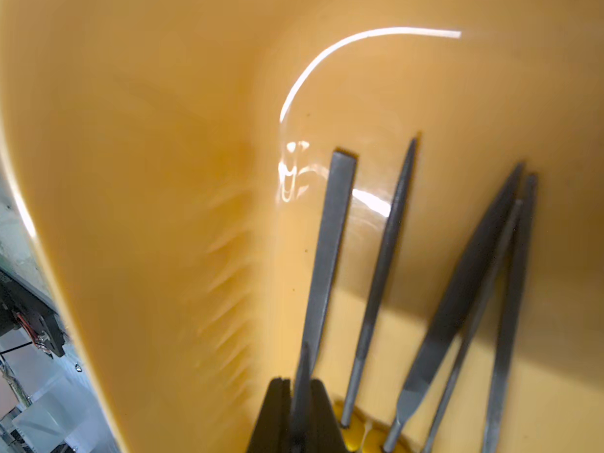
estimated depth of the spot at column 192, row 392: 12.6 cm
camera proximity the spot at column 232, row 379 vs the spot at column 571, row 393: the spot at column 571, row 393
farther of the spot at column 164, row 294 and the spot at column 411, row 37: the spot at column 164, row 294
measured depth of the spot at column 454, row 122: 7.5 cm
the spot at column 583, row 210 camera range: 7.1 cm
